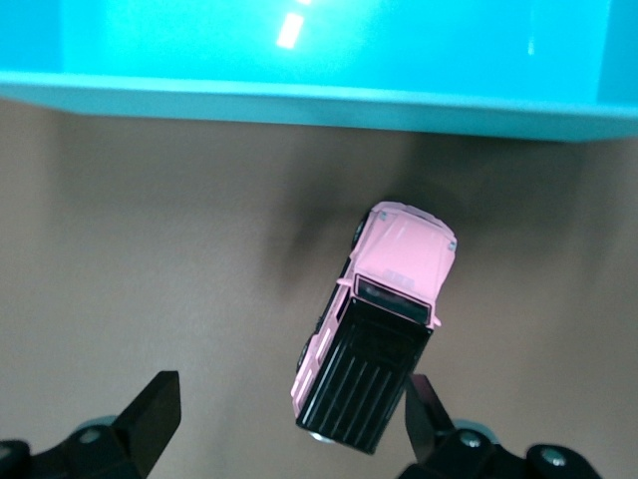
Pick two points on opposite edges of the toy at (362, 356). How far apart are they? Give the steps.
True span ~ 12.4 cm
Endpoints: (325, 441), (426, 214)
Span in pixels = sqrt((426 - 325)**2 + (441 - 214)**2) = 248 px
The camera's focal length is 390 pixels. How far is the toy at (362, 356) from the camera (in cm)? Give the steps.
Distance from the camera = focal length * true span / span in pixels = 390 * 12.4 / 248 = 19.5 cm
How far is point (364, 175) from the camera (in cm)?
22.1
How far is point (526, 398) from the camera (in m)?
0.234
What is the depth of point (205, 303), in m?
0.230
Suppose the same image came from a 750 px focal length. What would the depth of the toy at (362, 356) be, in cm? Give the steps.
Distance from the camera = focal length * true span / span in pixels = 750 * 12.4 / 248 = 37.5 cm
